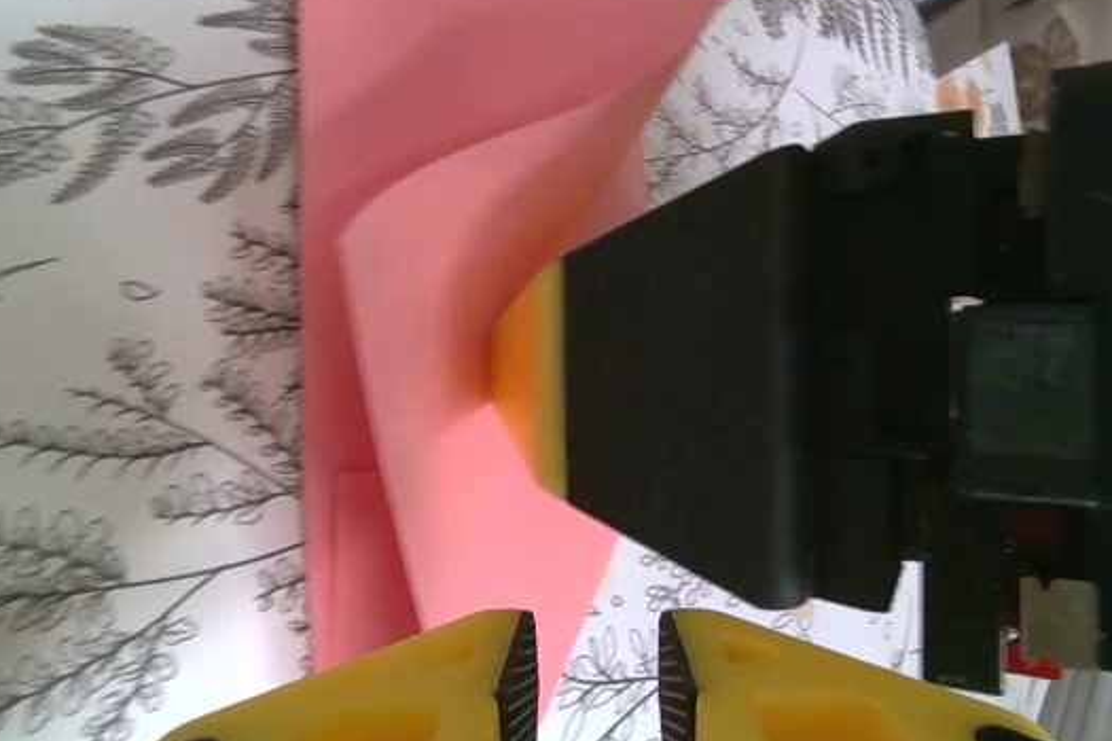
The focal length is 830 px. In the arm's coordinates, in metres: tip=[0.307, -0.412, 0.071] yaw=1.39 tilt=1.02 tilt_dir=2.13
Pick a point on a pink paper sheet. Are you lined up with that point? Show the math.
Pink paper sheet: pixel (479, 77)
Going straight down, the gripper lands at: (337, 602)
Offset right in the image ≈ 0.024 m
Offset up in the image ≈ 0.095 m
Image right, in the arm's axes = (cos(yaw), sin(yaw)) = (cos(1.39), sin(1.39)) = (0.180, 0.984)
Image up, in the arm's axes = (-sin(yaw), cos(yaw)) = (-0.984, 0.180)
Move = offset right × image right + offset up × image up = 0.024 × (0.180, 0.984) + 0.095 × (-0.984, 0.180) = (-0.089, 0.041) m
Goal = tip + move = (0.307, -0.412) + (-0.089, 0.041) = (0.218, -0.371) m
Length of the move = √((-0.089)² + 0.041²) = 0.098 m
Lined up (within 0.02 m)? 0.098 ≥ 0.02, so no
